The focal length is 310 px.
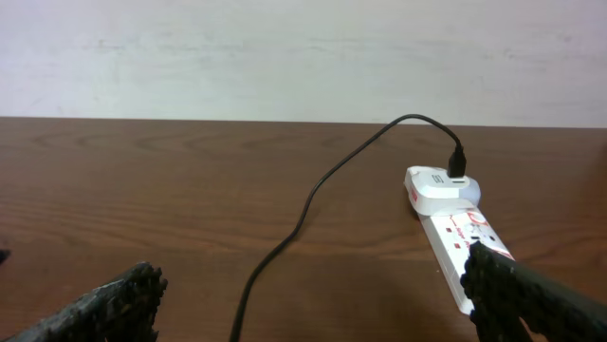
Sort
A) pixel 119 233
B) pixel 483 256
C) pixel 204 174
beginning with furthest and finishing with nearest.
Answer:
pixel 204 174 → pixel 119 233 → pixel 483 256

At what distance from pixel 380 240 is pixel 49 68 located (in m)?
0.693

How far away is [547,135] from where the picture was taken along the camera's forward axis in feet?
1.872

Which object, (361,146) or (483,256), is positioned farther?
(361,146)

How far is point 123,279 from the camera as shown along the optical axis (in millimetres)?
80

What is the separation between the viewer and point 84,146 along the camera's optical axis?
53.5 centimetres

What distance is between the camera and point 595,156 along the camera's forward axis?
500mm

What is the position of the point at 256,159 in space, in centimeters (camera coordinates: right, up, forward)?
(-7.1, 1.7, 49.7)

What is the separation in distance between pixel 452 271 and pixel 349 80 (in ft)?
1.304

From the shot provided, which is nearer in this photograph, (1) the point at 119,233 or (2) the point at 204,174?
(1) the point at 119,233

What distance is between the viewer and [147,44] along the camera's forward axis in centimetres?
56.3

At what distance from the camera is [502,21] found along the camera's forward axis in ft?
1.670

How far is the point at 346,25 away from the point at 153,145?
0.396 m

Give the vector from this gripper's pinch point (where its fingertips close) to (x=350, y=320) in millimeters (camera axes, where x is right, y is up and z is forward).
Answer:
(42, -93, 165)

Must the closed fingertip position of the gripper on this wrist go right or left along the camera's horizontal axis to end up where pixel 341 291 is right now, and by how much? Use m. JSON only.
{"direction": "right", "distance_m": 0.038}

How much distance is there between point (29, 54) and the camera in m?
0.587

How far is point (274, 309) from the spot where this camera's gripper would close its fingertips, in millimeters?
196

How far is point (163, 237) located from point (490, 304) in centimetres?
33.6

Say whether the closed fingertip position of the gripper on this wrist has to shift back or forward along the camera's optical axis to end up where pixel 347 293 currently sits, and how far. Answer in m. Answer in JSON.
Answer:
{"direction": "forward", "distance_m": 0.188}

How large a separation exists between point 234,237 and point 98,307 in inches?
11.05

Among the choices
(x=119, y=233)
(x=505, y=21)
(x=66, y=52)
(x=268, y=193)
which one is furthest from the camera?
(x=66, y=52)

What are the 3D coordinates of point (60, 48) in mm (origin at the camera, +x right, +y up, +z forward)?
(-456, 228, 577)

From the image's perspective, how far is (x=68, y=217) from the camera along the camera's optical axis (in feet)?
1.231

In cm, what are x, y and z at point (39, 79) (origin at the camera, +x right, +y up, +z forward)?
(-52.4, 18.0, 61.1)

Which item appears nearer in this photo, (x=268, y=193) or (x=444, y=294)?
(x=444, y=294)

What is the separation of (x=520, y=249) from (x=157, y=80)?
2.081ft

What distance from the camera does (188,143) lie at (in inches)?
21.45
